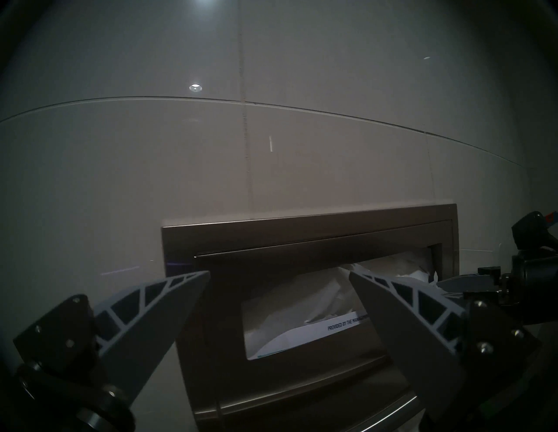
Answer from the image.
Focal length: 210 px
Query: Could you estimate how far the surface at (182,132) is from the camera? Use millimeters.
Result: It's roughly 184 millimeters from the lens.
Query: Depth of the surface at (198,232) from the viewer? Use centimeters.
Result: Its depth is about 18.1 centimeters.
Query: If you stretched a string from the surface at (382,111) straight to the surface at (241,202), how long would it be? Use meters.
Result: Approximately 0.238 meters.
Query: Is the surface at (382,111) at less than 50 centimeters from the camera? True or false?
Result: true
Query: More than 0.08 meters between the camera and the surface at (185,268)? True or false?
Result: true
